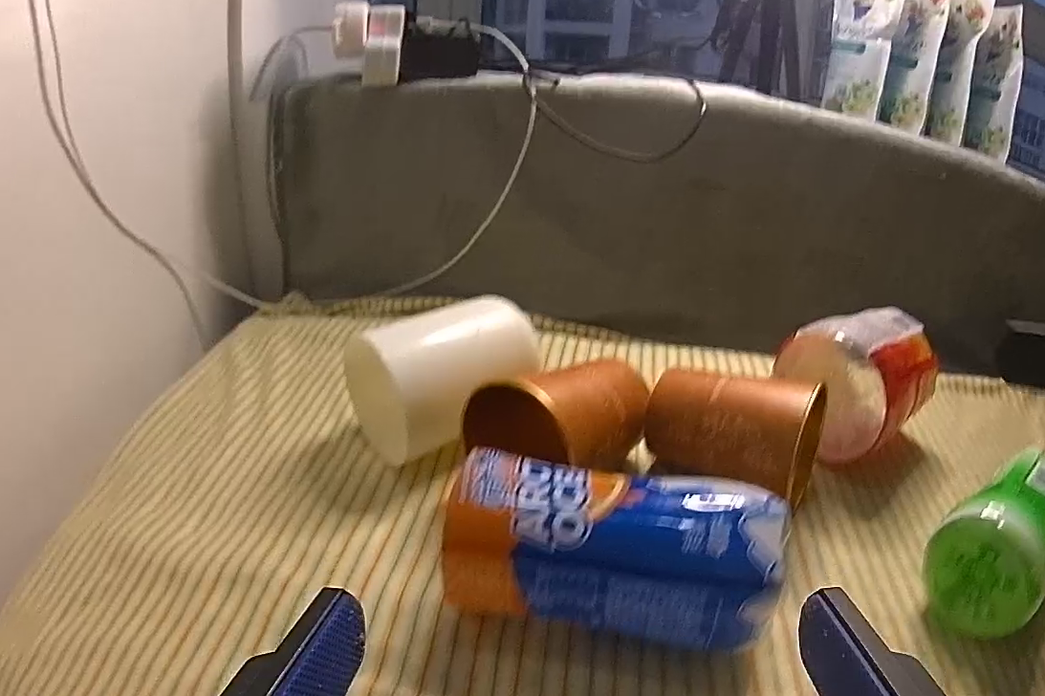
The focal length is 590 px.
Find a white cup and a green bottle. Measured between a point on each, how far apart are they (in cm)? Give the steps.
White cup: at (441, 375), depth ≈ 28.1 cm
Green bottle: at (1000, 552), depth ≈ 20.2 cm
Gap across the image ≈ 26.0 cm
Depth gap = 28.1 - 20.2 = 7.9 cm
Total distance = √(gap across the image² + depth gap²) = √(26.0² + 7.9²) = 27.2 cm
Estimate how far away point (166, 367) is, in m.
0.39
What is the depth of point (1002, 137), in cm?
50.7
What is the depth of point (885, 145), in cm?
40.3
